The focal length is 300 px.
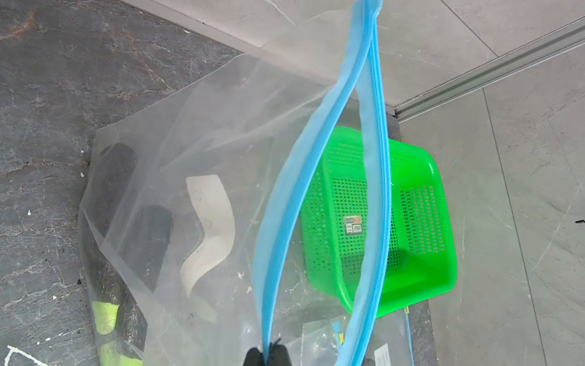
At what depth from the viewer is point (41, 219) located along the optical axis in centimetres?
27.2

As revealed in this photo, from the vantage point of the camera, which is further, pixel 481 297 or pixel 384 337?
pixel 481 297

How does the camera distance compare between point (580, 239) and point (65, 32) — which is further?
point (580, 239)

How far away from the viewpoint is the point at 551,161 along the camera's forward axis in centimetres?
66.2

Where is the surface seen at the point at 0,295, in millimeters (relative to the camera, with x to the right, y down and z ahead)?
(-257, 93, 240)

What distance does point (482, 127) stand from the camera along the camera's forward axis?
2.480ft

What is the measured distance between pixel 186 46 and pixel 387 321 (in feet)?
1.887

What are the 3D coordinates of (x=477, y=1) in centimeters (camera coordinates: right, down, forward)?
(30.0, -27.8, 53.8)

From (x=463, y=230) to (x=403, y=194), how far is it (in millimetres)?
187

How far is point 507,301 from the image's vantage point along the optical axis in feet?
2.262

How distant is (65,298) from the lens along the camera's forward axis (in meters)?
0.270

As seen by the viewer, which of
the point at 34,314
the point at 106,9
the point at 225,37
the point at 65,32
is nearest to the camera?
the point at 34,314

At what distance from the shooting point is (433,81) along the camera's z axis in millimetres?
768

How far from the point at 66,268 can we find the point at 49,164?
100mm

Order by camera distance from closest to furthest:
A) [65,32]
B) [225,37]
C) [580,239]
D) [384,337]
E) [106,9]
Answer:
[65,32], [106,9], [225,37], [384,337], [580,239]

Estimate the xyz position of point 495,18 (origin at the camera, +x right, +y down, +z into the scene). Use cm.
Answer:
(35.7, -27.2, 58.5)

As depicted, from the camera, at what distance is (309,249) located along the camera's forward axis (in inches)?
18.53

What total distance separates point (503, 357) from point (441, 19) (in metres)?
0.663

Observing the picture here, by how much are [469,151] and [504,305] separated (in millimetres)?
333

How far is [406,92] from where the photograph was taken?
800 millimetres

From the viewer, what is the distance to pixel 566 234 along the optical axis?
0.635 meters

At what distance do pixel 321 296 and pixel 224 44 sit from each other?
1.347ft
